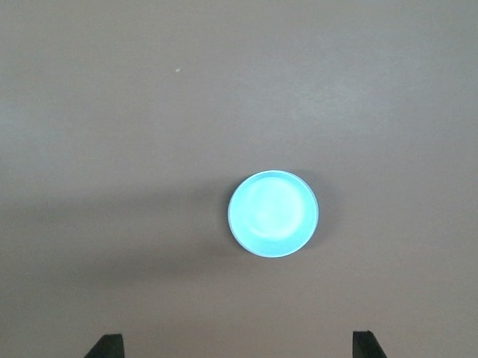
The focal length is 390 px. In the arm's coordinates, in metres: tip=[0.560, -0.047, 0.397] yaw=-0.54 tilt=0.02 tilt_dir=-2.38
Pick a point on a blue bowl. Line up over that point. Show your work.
Blue bowl: at (274, 204)
Where the gripper would land: (255, 202)
Gap right in the picture: about 0.026 m
Gap up in the picture: about -0.003 m
Picture right, in the arm's axes = (cos(yaw), sin(yaw)) = (cos(-0.54), sin(-0.54)) = (0.858, -0.514)
Picture up, in the arm's axes = (-sin(yaw), cos(yaw)) = (0.514, 0.858)
Move = gap right * picture right + gap up * picture up = 0.026 * (0.858, -0.514) + (-0.003) * (0.514, 0.858) = (0.021, -0.016) m
Goal = tip + move = (0.560, -0.047) + (0.021, -0.016) = (0.581, -0.063) m
Distance to move = sqrt(0.021^2 + (-0.016)^2) = 0.026 m
Lined up already (within 0.02 m)? 0.026 >= 0.02, so no
